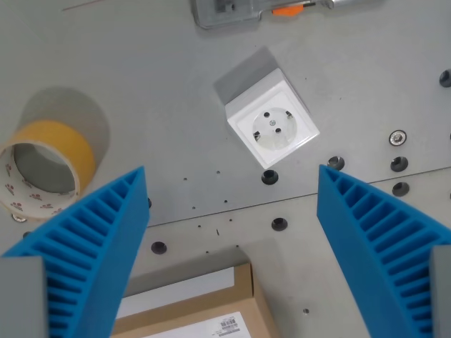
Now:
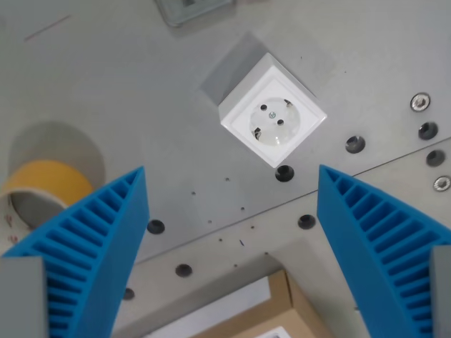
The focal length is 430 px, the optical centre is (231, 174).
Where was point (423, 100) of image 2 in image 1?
[400, 136]
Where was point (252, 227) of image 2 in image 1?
[230, 220]
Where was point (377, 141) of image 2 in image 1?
[354, 165]
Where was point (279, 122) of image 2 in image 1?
[277, 130]
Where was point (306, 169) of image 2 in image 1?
[290, 176]
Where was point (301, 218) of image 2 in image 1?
[274, 220]
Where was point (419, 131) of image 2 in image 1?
[392, 163]
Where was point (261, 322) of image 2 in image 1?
[223, 305]
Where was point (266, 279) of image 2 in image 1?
[232, 269]
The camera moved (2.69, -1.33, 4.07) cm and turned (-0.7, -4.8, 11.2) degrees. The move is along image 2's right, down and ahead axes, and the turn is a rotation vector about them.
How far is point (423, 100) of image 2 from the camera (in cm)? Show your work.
Same point in image 1: (400, 136)
Lens distortion: small
With the camera's turn undone = (400, 136) rotated by (0.7, 4.8, -11.2) degrees = (431, 92)
Parallax in x = 431 - 423 = 8 px, too small to triangulate
Estimated depth ≈ 38.9 cm
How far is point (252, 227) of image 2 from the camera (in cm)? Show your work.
Same point in image 1: (230, 220)
Lens distortion: small
With the camera's turn undone = (230, 220) rotated by (0.7, 4.8, -11.2) degrees = (274, 211)
Parallax in x = 274 - 252 = 22 px
Pixels from centre = 274 - 231 = 43 px
Depth = (focal length × move right - pixels from centre × move ahead) / parallax = (430 × 2.69 - 43 × 4.07) / 22 = (1156.7 - 175.01) / 22 = 981.69 / 22 = 44.6 cm
